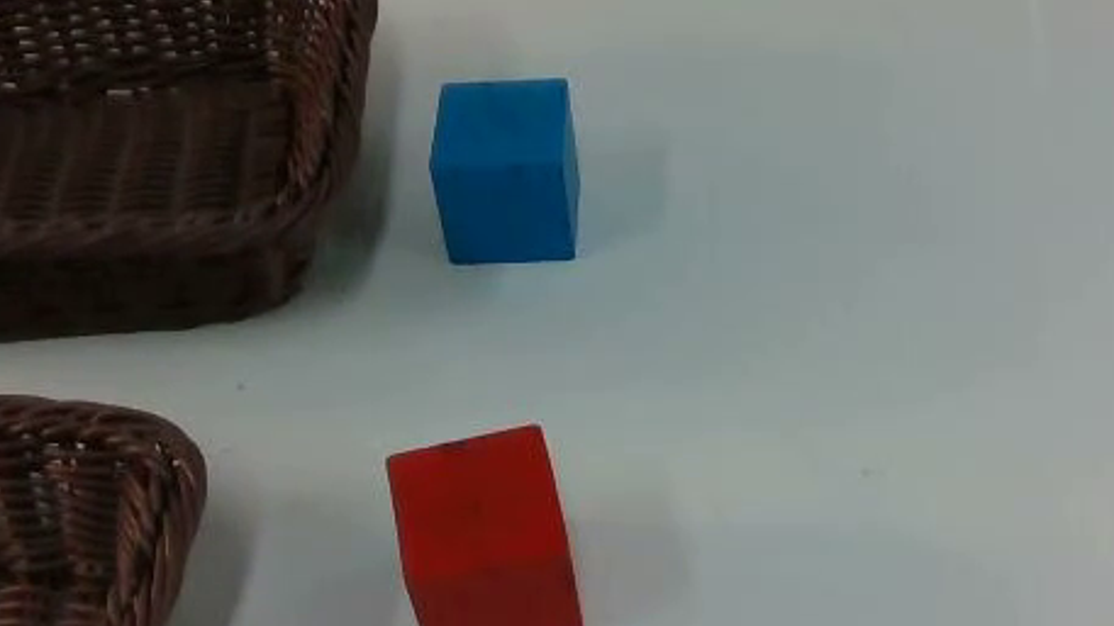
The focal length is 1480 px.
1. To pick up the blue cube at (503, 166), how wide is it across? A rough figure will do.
0.05 metres.
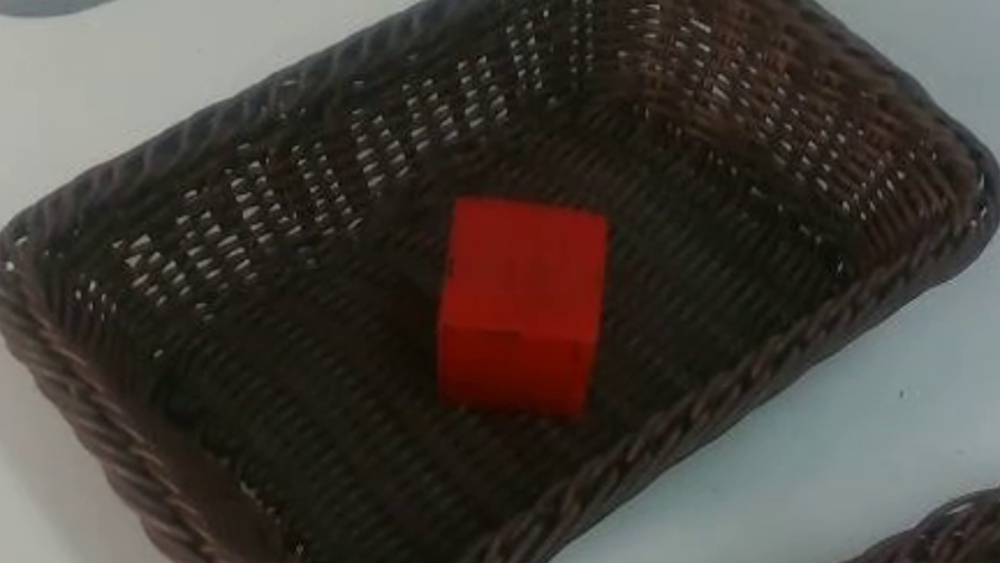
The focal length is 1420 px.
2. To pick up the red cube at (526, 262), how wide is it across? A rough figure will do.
0.05 metres.
